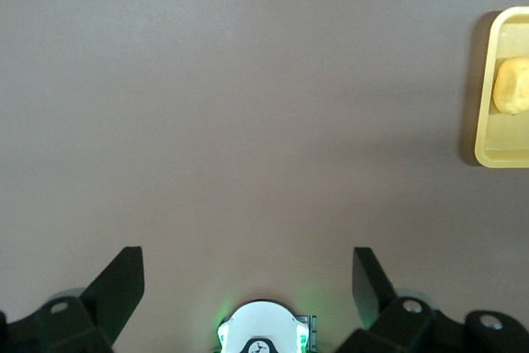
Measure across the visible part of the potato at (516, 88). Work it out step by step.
Real span ≈ 9.0 cm
Endpoints: (511, 114), (524, 57)
Span in the image = √((524 − 511)² + (114 − 57)²) = 58 px
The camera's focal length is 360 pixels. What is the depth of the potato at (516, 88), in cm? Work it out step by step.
Depth = focal length × real span ÷ span in the image = 360 × 9.0 ÷ 58 = 55.9 cm
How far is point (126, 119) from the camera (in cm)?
63.3
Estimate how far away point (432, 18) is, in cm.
57.0
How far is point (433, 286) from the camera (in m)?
0.685
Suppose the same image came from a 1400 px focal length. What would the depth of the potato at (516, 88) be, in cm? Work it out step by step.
Depth = focal length × real span ÷ span in the image = 1400 × 9.0 ÷ 58 = 217.2 cm
